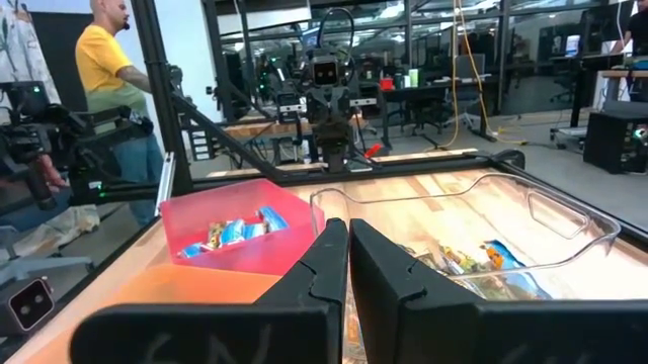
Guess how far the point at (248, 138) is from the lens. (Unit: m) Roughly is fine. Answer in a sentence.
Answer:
The point at (248, 138) lies at roughly 1.8 m from the camera.
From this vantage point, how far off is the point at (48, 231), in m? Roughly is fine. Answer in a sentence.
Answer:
The point at (48, 231) lies at roughly 2.4 m from the camera.
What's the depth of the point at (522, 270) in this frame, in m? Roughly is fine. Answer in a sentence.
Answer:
The distance from the camera to the point at (522, 270) comes out to 0.4 m.
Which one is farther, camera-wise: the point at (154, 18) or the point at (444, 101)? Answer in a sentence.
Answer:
Between the point at (444, 101) and the point at (154, 18), the one that lies farther from the camera is the point at (444, 101).
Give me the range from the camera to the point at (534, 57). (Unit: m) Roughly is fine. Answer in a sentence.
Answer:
The range from the camera to the point at (534, 57) is 4.4 m.
